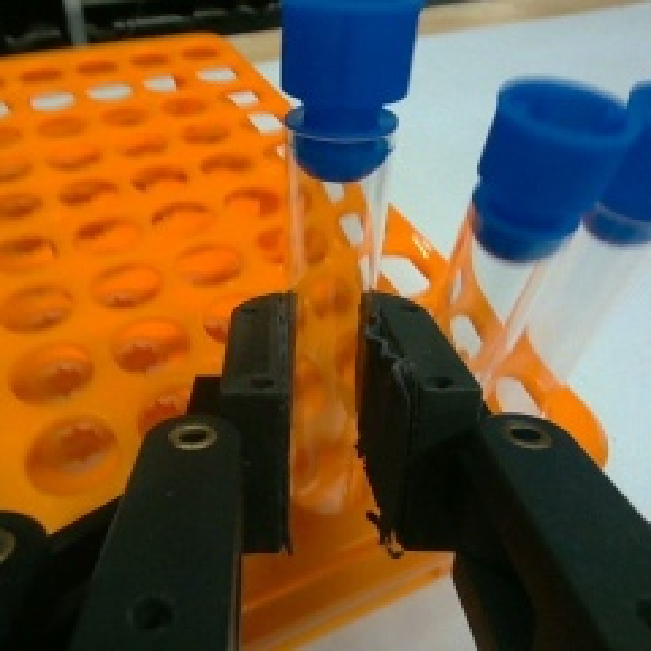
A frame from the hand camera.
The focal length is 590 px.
Q1. What does the blue screw cap at pixel [562, 134] measure lengthwise? A rough figure will do.
A1. 23 mm.

Q2. Looking at the blue screw cap at pixel [562, 134], how wide is it? A rough figure will do.
A2. 14 mm.

Q3. distance from camera to the blue screw cap at pixel [562, 134]? A rough figure will do.
A3. 67 mm.

